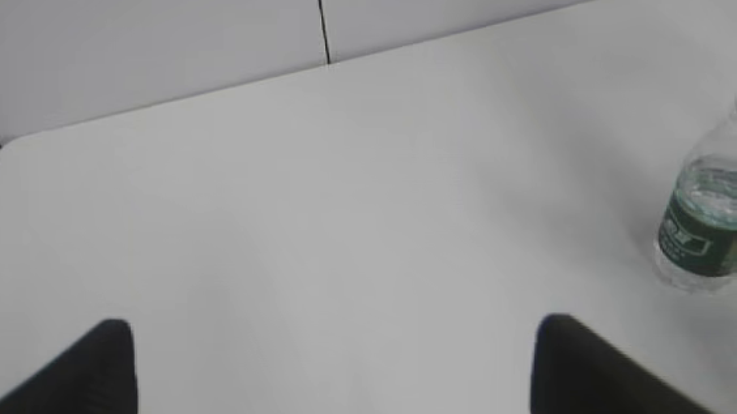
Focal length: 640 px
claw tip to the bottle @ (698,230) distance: 41.7 cm
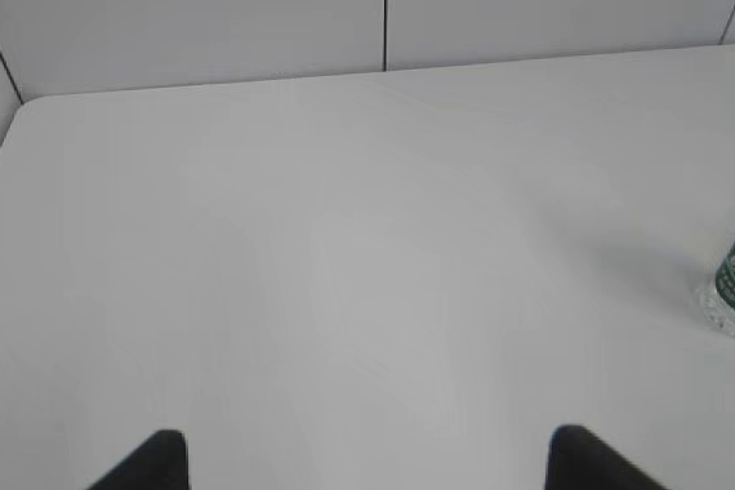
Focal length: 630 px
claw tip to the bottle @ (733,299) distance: 40.2 cm
